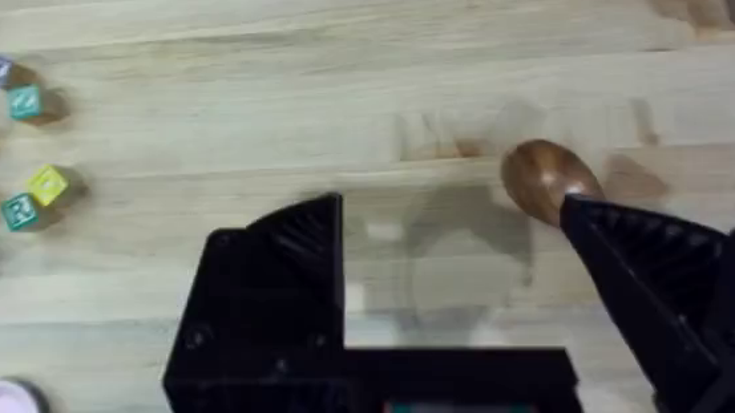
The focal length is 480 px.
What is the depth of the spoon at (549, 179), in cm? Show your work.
Physical span ≈ 7.0 cm
Edges: (515, 202), (580, 159)
Apparent span = √((580 − 515)² + (202 − 159)²) = 78 px
Depth = focal length × physical span / apparent span = 480 × 7.0 / 78 = 43.1 cm
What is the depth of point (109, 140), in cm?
48.8
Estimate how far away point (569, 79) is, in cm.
46.3
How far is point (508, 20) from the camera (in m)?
0.47
